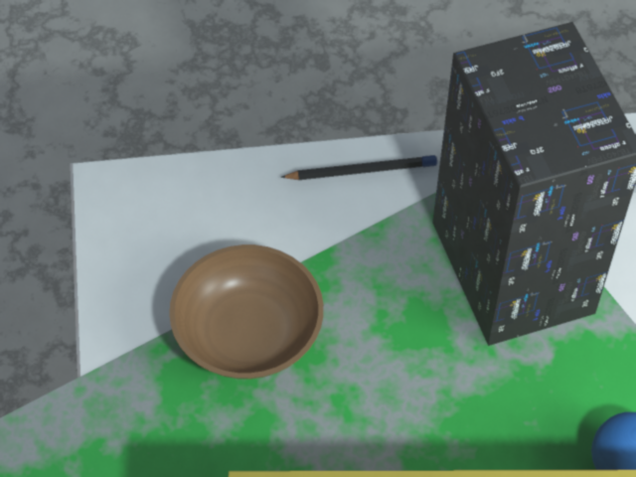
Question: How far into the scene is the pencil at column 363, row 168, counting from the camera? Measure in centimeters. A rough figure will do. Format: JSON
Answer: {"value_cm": 95}

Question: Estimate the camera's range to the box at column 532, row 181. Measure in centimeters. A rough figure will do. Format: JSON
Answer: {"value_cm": 76}

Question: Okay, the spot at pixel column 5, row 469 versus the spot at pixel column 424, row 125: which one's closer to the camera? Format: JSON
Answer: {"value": "spot at pixel column 5, row 469"}

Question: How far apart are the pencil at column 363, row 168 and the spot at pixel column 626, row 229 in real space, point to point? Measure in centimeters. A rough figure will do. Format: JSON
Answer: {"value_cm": 16}

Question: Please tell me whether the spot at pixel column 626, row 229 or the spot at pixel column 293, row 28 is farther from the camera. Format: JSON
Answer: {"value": "spot at pixel column 293, row 28"}

